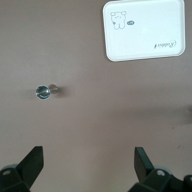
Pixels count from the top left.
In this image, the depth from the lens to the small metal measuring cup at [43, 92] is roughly 20.5 inches.
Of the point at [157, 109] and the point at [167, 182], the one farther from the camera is the point at [157, 109].
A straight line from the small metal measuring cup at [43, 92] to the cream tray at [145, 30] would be 17.5 inches long.
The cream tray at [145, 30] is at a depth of 23.4 inches.
